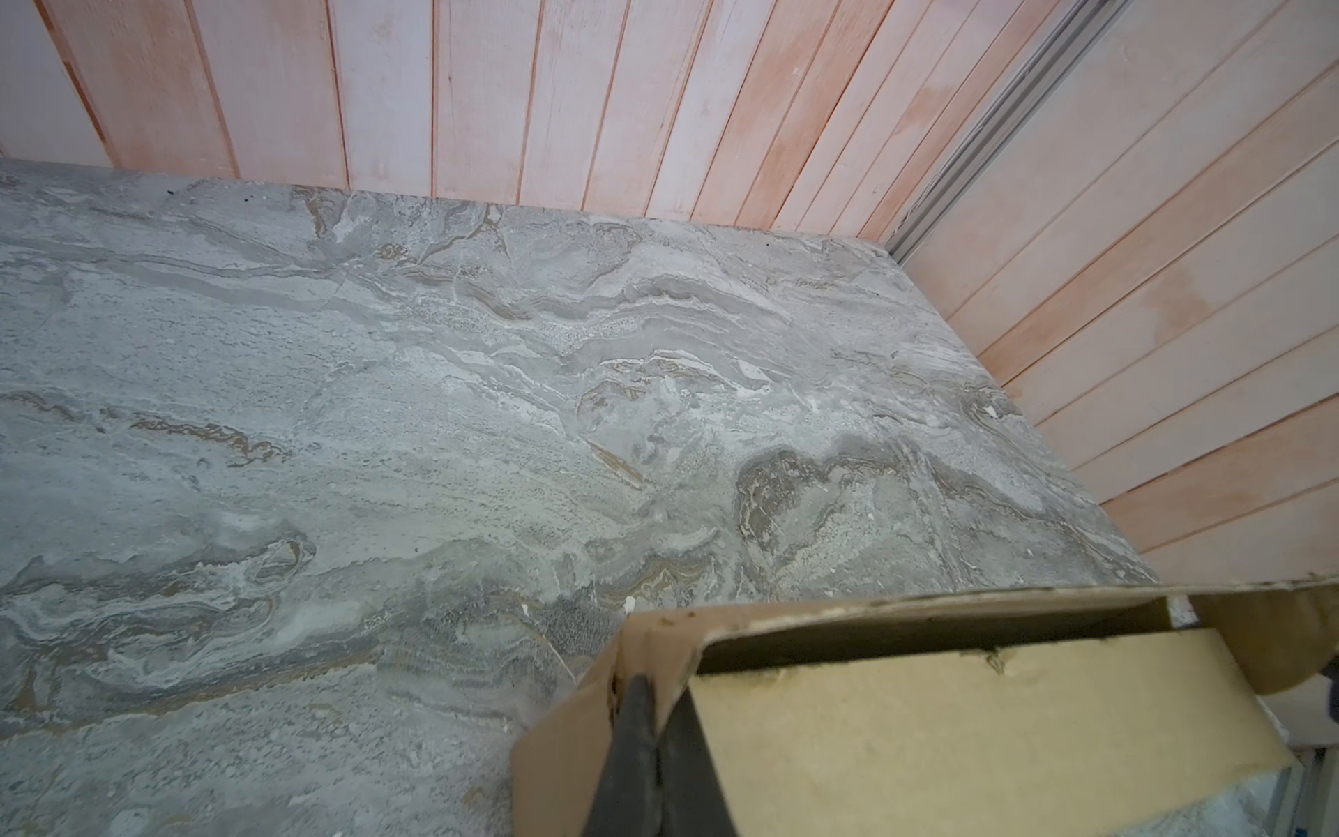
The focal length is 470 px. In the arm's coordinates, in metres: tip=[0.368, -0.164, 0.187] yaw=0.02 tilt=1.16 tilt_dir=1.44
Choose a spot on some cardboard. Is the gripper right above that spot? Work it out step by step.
Cardboard: at (662, 652)
Spot straight below the gripper: (651, 703)
Offset right in the picture ≈ -0.003 m
Offset up in the picture ≈ 0.004 m
Picture right, in the arm's axes = (cos(yaw), sin(yaw)) = (cos(0.02), sin(0.02)) = (1.000, 0.020)
Picture up, in the arm's axes = (-sin(yaw), cos(yaw)) = (-0.020, 1.000)
Move = offset right × picture right + offset up × picture up = -0.003 × (1.000, 0.020) + 0.004 × (-0.020, 1.000) = (-0.003, 0.004) m
Target = tip + move = (0.368, -0.164) + (-0.003, 0.004) = (0.365, -0.160) m
Length of the move = √((-0.003)² + 0.004²) = 0.005 m
Lined up (within 0.02 m)? 0.005 < 0.02, so yes
